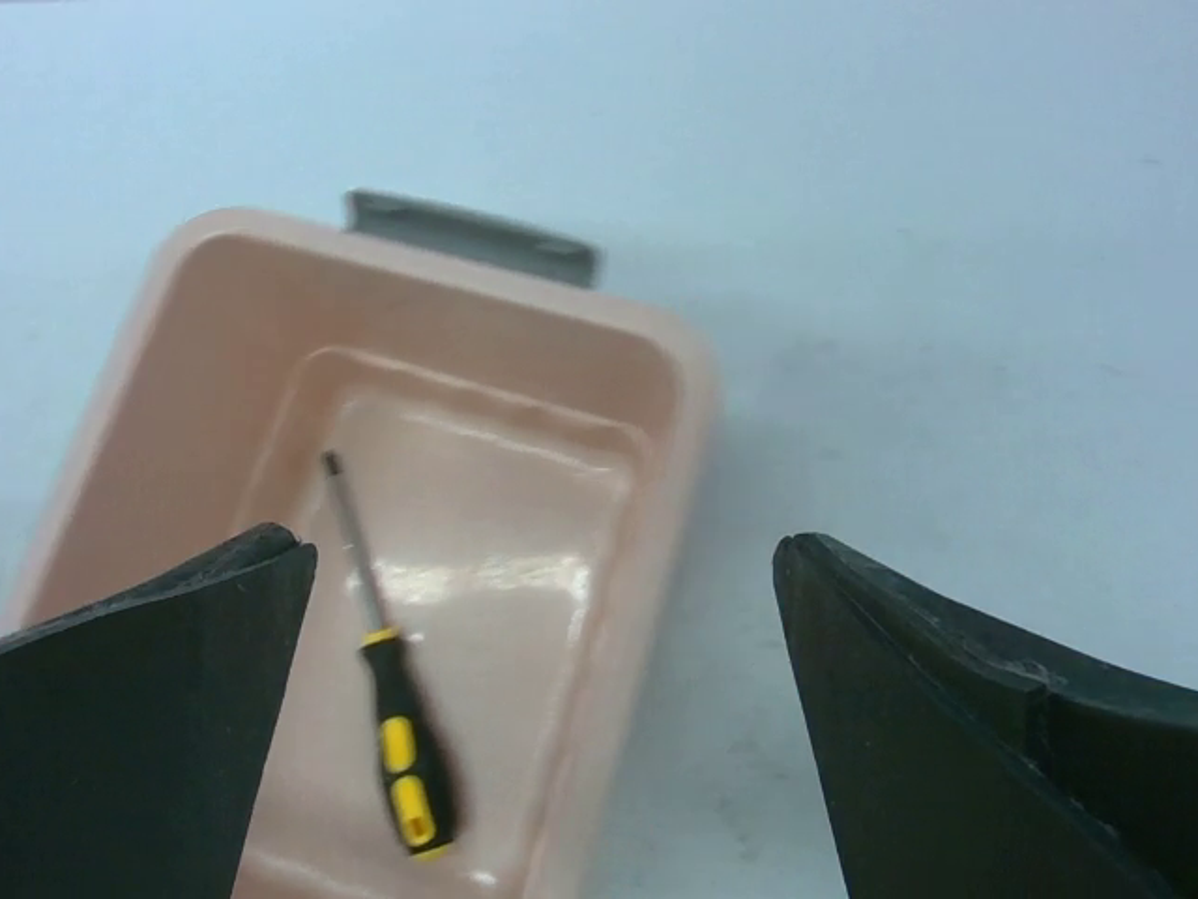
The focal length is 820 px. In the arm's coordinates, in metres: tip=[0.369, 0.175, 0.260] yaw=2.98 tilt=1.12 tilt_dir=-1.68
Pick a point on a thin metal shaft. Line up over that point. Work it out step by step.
Thin metal shaft: at (341, 497)
Going straight down, the gripper lands at: (597, 612)
Offset right in the image ≈ -0.129 m
Offset up in the image ≈ 0.058 m
Image right, in the arm's axes = (cos(yaw), sin(yaw)) = (cos(2.98), sin(2.98)) = (-0.987, 0.161)
Image up, in the arm's axes = (-sin(yaw), cos(yaw)) = (-0.161, -0.987)
Move = offset right × image right + offset up × image up = -0.129 × (-0.987, 0.161) + 0.058 × (-0.161, -0.987) = (0.118, -0.078) m
Target = tip + move = (0.369, 0.175) + (0.118, -0.078) = (0.487, 0.097) m
Distance to move = √(0.118² + (-0.078)²) = 0.141 m
Lined up before the move (within 0.02 m)? 0.141 ≥ 0.02, so no
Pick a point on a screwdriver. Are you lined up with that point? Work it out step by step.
Screwdriver: at (412, 768)
Going straight down, the gripper lands at: (597, 612)
Offset right in the image ≈ -0.081 m
Offset up in the image ≈ -0.069 m
Image right, in the arm's axes = (cos(yaw), sin(yaw)) = (cos(2.98), sin(2.98)) = (-0.987, 0.161)
Image up, in the arm's axes = (-sin(yaw), cos(yaw)) = (-0.161, -0.987)
Move = offset right × image right + offset up × image up = -0.081 × (-0.987, 0.161) + (-0.069) × (-0.161, -0.987) = (0.091, 0.055) m
Target = tip + move = (0.369, 0.175) + (0.091, 0.055) = (0.460, 0.230) m
Distance to move = √(0.091² + 0.055²) = 0.106 m
Lined up (within 0.02 m)? 0.106 ≥ 0.02, so no
